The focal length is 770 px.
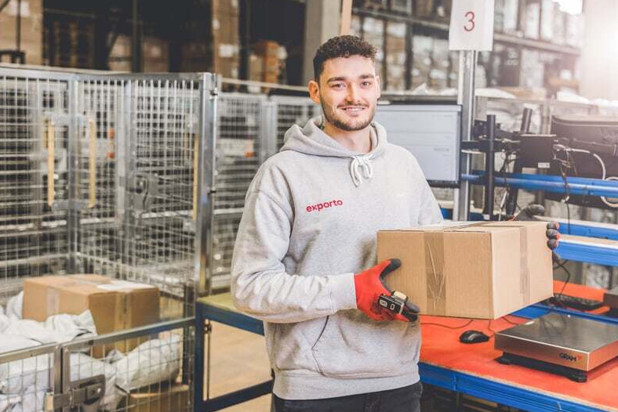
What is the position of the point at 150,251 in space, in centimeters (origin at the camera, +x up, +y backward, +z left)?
(-20, -343, 70)

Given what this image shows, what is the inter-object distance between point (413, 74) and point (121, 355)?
19.9 feet

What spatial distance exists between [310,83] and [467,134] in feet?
4.31

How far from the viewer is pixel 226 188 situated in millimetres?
6047

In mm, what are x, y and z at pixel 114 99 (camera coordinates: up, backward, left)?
(489, -3585, 892)

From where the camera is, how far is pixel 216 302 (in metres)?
2.84

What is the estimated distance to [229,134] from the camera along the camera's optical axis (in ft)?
20.7

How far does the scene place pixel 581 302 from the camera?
2679 millimetres

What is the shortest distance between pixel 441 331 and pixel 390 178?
0.83 m

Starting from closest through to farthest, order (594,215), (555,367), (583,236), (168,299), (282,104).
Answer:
(555,367) → (583,236) → (168,299) → (594,215) → (282,104)

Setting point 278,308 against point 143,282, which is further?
point 143,282

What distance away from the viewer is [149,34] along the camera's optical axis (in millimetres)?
6866

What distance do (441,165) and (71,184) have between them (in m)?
1.69

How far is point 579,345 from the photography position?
6.67 feet

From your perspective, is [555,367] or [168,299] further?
[168,299]

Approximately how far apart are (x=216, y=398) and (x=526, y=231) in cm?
155

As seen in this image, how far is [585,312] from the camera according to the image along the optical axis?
2.61 metres

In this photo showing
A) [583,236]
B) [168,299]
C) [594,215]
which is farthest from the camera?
[594,215]

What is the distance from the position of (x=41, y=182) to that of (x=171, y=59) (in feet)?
10.8

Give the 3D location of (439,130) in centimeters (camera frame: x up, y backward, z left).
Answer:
(28, -284, -48)

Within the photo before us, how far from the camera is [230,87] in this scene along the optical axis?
22.5ft

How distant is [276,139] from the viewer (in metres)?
6.05
